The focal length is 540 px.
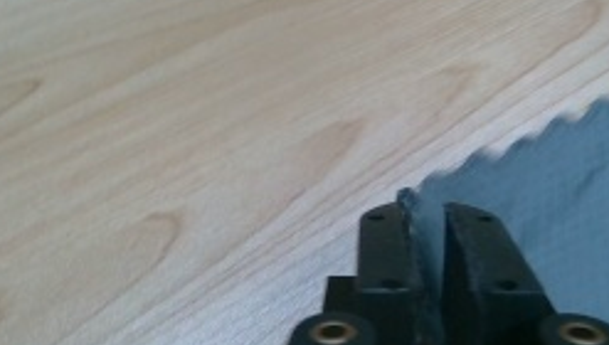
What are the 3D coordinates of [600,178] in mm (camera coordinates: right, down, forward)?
(63, 1, 107)

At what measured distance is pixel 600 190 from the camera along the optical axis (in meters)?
0.104

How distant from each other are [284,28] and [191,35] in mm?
28

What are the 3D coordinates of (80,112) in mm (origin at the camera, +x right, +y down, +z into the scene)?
(-60, -16, 156)

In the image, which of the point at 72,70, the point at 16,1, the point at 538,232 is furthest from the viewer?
the point at 16,1

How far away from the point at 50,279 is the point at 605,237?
120mm

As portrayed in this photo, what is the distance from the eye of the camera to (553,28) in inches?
5.95

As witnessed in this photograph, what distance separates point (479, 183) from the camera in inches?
4.37

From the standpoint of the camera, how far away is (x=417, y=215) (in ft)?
0.350

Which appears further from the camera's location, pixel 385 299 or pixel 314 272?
pixel 314 272

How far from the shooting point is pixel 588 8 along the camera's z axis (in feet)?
0.504

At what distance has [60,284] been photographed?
127 millimetres

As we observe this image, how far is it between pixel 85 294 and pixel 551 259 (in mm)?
100

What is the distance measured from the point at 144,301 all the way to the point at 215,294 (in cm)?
1.6

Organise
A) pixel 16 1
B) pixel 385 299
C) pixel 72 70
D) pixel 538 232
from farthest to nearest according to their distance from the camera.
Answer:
pixel 16 1 → pixel 72 70 → pixel 538 232 → pixel 385 299

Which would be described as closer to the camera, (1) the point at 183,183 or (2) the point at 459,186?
(2) the point at 459,186

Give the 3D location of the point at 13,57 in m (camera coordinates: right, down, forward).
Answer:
(-0.084, -0.033, 0.171)

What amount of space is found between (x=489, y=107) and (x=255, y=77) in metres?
0.065

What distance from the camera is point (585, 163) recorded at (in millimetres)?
110

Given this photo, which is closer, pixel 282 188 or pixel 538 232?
pixel 538 232

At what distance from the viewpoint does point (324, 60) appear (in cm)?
15.5

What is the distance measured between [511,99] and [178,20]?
0.101m

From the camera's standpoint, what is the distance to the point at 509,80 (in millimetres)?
143
